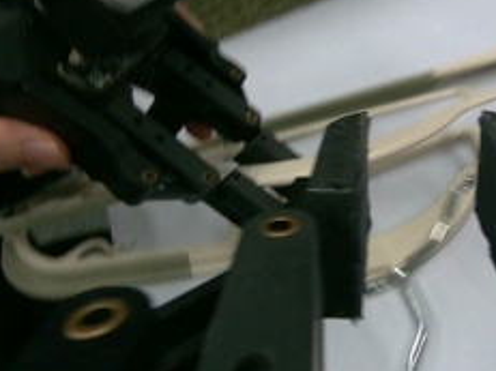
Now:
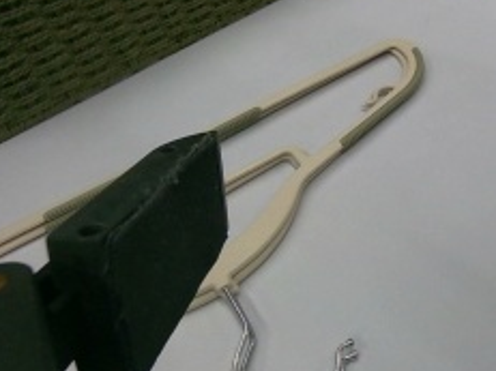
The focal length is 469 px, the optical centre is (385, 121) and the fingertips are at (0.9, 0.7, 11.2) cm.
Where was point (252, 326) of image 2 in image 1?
[425, 320]
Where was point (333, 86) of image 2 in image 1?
out of view
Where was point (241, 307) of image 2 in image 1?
[414, 295]
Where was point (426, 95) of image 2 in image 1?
out of view
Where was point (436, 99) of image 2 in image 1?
out of view
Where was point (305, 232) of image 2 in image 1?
[478, 232]
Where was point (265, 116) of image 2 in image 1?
[437, 87]
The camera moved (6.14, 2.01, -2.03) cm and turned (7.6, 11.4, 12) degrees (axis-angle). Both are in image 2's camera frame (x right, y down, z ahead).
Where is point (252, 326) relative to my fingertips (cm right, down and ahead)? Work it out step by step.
In image 1: (425, 320)
Lens distortion: small
Without the rotation = (425, 320) rotated by (-7.6, -11.4, -12) degrees = (381, 393)
Disparity in x = 381 - 252 = 129 px
Pixels from centre = 381 - 385 = -4 px
Depth = (focal length * move right - pixels from centre * move ahead) / disparity = (469 * 6.14 - (-4) * (-2.03)) / 129 = (2879.66 - 8.12) / 129 = 2871.54 / 129 = 22.3 cm
Right of the camera = (x - centre x) * depth / focal length = (252 - 385) * 22.3 / 469 = -6.3 cm
Down from the camera = (y - centre y) * depth / focal length = (326 - 121) * 22.3 / 469 = 9.7 cm
Offset = (right, down, depth) - fingertips = (-6.3, 9.7, 22.3) - (0.9, 0.7, 11.2) = (-7.2, 9.0, 11.1) cm
Between the fingers? no
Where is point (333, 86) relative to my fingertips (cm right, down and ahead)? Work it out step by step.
In image 1: out of view, so can't triangulate
Depth ~ 36.8 cm
Right of the camera = (x - centre x) * depth / focal length = (333 - 385) * 36.8 / 469 = -4.1 cm
Down from the camera = (y - centre y) * depth / focal length = (86 - 121) * 36.8 / 469 = -2.7 cm
Offset = (right, down, depth) - fingertips = (-4.1, -2.7, 36.8) - (0.9, 0.7, 11.2) = (-5.0, -3.4, 25.6) cm
Between the fingers? no
